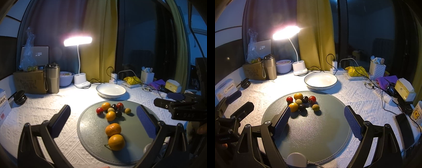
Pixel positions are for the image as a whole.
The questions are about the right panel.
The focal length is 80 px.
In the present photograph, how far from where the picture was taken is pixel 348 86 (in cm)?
39.6

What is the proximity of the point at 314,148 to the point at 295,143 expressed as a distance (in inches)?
2.02

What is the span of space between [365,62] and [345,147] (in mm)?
664

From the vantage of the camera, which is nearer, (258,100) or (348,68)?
(258,100)

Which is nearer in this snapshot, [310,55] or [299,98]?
[299,98]

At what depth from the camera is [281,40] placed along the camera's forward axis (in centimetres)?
52.9

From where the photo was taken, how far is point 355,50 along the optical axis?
21.31 inches

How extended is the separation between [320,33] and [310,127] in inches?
20.40

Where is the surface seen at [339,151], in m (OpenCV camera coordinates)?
(0.056, 0.168, 0.141)

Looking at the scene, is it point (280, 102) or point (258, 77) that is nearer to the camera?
point (280, 102)

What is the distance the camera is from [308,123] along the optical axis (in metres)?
0.223

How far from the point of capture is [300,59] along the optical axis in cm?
58.2

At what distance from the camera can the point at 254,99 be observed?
306 mm

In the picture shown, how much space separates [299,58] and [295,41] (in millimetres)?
137

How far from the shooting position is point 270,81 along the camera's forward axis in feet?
1.496

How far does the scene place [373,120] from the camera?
0.205 meters

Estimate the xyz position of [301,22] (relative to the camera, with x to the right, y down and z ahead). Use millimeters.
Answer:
(-106, -406, 397)
